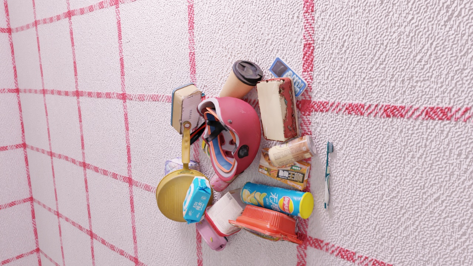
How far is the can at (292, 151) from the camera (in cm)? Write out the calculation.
Edge pixels: (269, 158), (314, 144)
Actual span parallel to the image plane ≈ 12.6 cm
Apparent span = sqrt((314 - 269)^2 + (158 - 144)^2) = 47 px
Focal length ≈ 340 px
Distance = focal length * actual span / apparent span = 340 * 12.6 / 47 = 91.1 cm
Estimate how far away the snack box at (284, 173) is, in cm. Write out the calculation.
Edge pixels: (259, 159), (308, 178)
Actual span parallel to the image plane ≈ 14.7 cm
Apparent span = sqrt((308 - 259)^2 + (178 - 159)^2) = 53 px
Distance = focal length * actual span / apparent span = 340 * 14.7 / 53 = 94.3 cm
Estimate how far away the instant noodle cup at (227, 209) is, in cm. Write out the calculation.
Edge pixels: (205, 219), (241, 189)
Actual span parallel to the image plane ≈ 14.9 cm
Apparent span = sqrt((241 - 205)^2 + (219 - 189)^2) = 47 px
Distance = focal length * actual span / apparent span = 340 * 14.9 / 47 = 107.8 cm
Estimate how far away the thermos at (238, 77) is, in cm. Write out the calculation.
Edge pixels: (252, 62), (235, 97)
Actual span parallel to the image plane ≈ 11.6 cm
Apparent span = sqrt((252 - 235)^2 + (97 - 62)^2) = 39 px
Distance = focal length * actual span / apparent span = 340 * 11.6 / 39 = 101.1 cm
